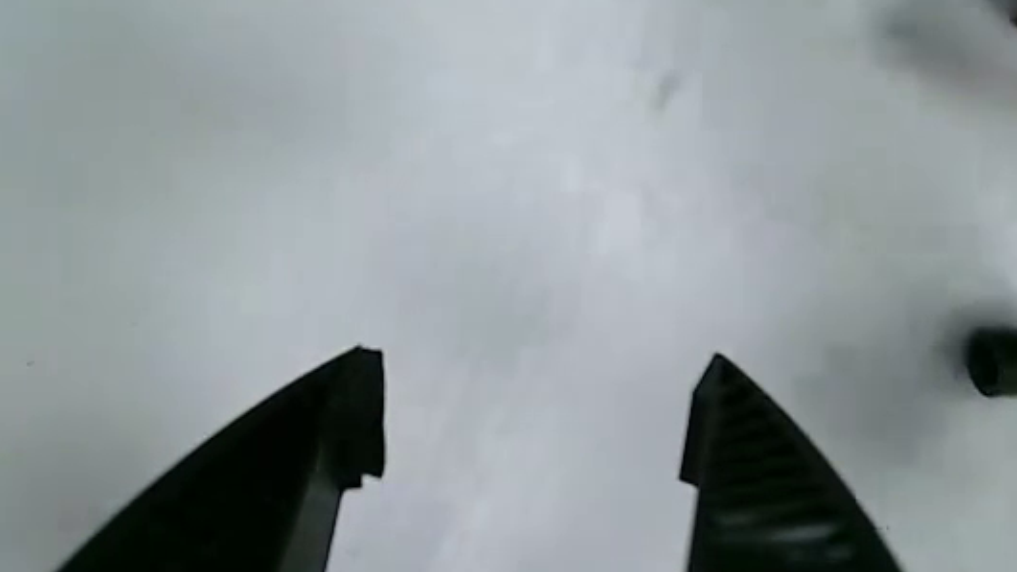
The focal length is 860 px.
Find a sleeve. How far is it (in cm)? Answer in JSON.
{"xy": [1002, 357], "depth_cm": 23.3}
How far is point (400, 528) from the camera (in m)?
0.246
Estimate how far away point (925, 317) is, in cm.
24.2
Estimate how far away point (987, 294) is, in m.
0.242
